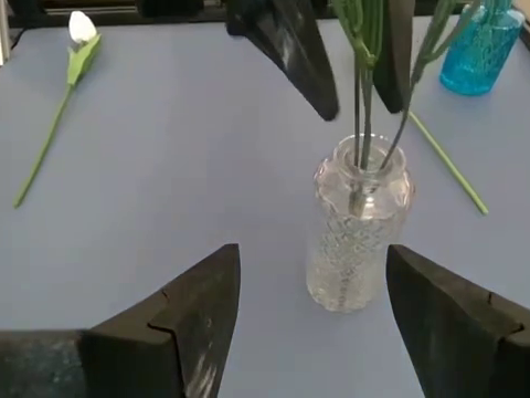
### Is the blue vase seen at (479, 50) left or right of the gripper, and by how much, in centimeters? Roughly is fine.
20 right

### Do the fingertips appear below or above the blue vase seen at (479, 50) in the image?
below

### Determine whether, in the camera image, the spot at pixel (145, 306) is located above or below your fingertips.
below

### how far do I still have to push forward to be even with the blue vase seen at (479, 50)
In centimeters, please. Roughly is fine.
33

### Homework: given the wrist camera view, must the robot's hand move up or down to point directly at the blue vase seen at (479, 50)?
up

